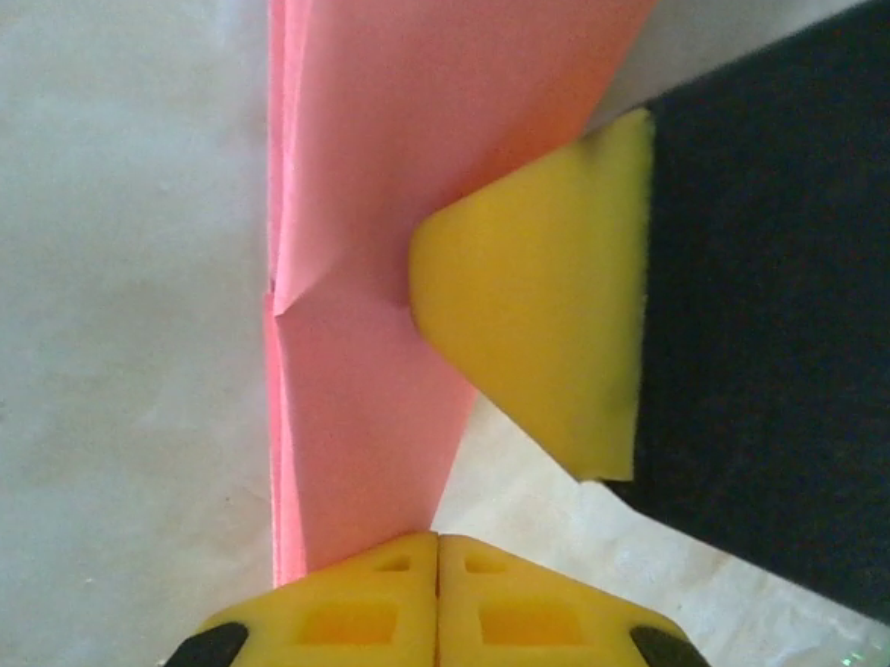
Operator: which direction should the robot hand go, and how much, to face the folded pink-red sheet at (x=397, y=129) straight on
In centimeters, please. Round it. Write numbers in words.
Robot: left one centimetre, up six centimetres
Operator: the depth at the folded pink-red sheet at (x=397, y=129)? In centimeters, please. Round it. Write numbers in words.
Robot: eight centimetres
